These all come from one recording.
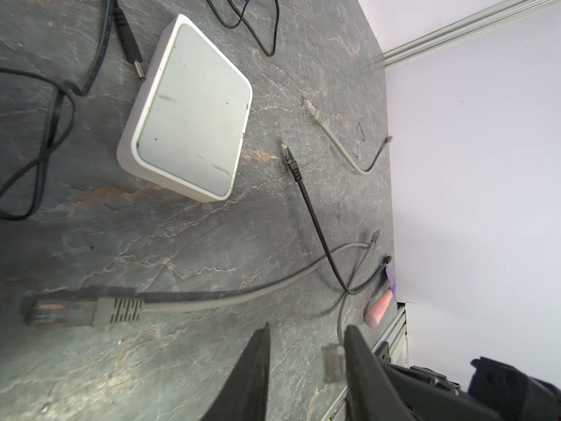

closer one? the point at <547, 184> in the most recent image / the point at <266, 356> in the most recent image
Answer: Of the point at <547, 184> in the most recent image and the point at <266, 356> in the most recent image, the shallower in depth is the point at <266, 356> in the most recent image.
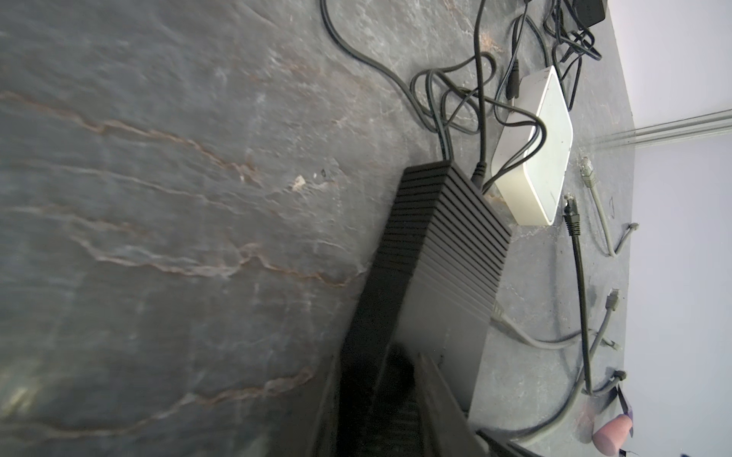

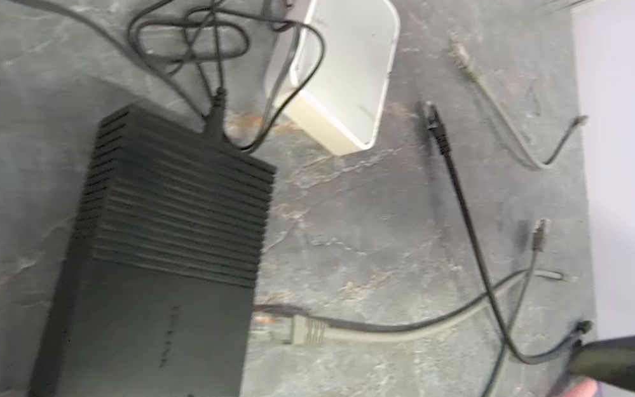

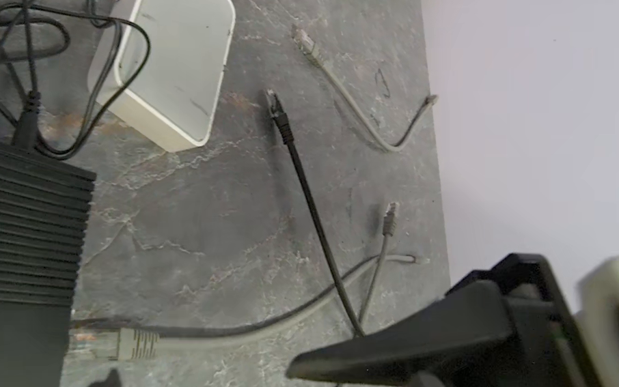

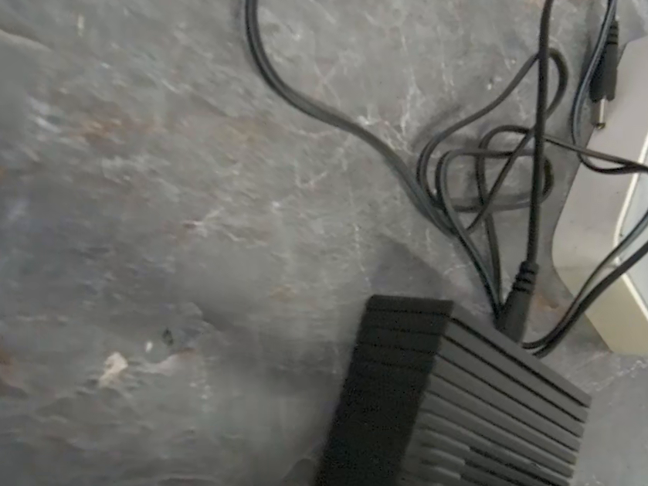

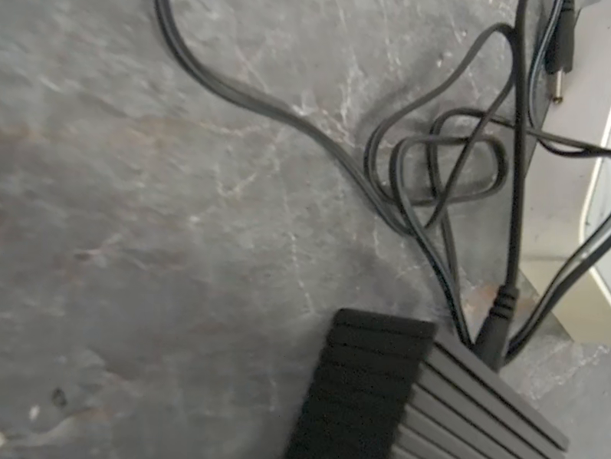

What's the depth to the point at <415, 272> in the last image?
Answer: The distance from the camera to the point at <415, 272> in the last image comes out to 13.4 cm.
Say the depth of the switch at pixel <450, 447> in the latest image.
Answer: The camera is separated from the switch at pixel <450, 447> in the latest image by 9.7 cm.
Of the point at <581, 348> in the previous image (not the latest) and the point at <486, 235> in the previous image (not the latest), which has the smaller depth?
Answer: Of the two, the point at <581, 348> in the previous image (not the latest) and the point at <486, 235> in the previous image (not the latest), the one nearest the camera is the point at <486, 235> in the previous image (not the latest).
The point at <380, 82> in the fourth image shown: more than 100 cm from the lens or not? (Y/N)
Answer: N
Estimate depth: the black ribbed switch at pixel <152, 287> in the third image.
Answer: From where the picture was taken, the black ribbed switch at pixel <152, 287> in the third image is about 15.0 cm away.
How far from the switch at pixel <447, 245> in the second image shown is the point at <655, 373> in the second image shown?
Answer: Taking depth into account, the point at <655, 373> in the second image shown and the switch at pixel <447, 245> in the second image shown are 76.7 cm apart.
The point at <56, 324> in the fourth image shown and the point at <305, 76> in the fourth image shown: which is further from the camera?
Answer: Comparing the point at <305, 76> in the fourth image shown and the point at <56, 324> in the fourth image shown, the more distant object is the point at <305, 76> in the fourth image shown.
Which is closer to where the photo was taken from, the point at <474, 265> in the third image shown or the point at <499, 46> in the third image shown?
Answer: Between the point at <474, 265> in the third image shown and the point at <499, 46> in the third image shown, the one closer to the camera is the point at <474, 265> in the third image shown.
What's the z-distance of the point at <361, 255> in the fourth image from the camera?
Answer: The camera is separated from the point at <361, 255> in the fourth image by 47.4 cm.
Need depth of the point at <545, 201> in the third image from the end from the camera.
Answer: Seen from the camera, the point at <545, 201> in the third image from the end lies at a depth of 78.2 cm.
